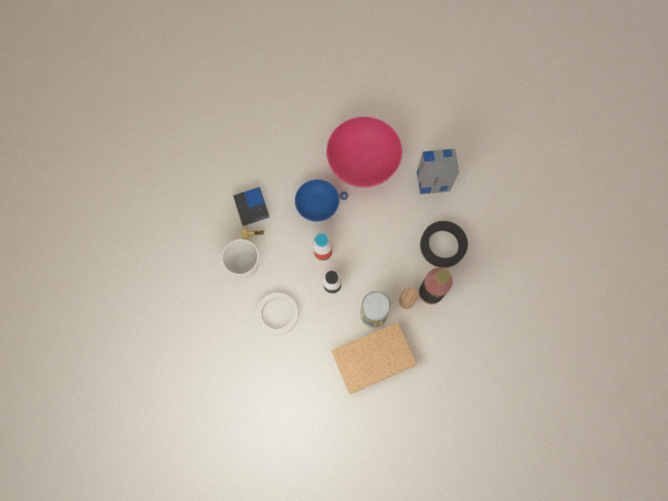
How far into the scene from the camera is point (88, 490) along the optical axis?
1340 mm

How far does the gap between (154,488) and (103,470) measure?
0.128m

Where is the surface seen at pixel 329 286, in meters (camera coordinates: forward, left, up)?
(1.376, 0.011, -0.084)

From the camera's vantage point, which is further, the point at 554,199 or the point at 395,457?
the point at 554,199

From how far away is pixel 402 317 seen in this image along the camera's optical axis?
1.430m

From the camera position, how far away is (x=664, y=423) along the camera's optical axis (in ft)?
4.444

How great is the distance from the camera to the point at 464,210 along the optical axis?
1500 millimetres

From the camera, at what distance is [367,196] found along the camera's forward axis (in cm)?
151.4

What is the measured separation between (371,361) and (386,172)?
0.480 meters

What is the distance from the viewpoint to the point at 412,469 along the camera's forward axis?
52.70 inches

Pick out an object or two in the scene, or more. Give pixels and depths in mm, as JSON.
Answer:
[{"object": "cylinder", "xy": [408, 298], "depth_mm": 1372}, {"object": "box", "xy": [373, 357], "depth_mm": 1368}, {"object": "bottle", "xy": [322, 247], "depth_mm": 1373}, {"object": "bowl", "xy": [316, 200], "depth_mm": 1510}]

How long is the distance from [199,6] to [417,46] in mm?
624

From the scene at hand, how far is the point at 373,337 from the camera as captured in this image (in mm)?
1380

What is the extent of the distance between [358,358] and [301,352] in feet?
0.463

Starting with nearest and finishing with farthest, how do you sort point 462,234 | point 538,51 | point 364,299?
point 364,299, point 462,234, point 538,51

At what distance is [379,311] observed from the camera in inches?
51.68

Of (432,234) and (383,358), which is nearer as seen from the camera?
(383,358)

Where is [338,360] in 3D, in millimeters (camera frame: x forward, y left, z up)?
(1368, -11, -254)
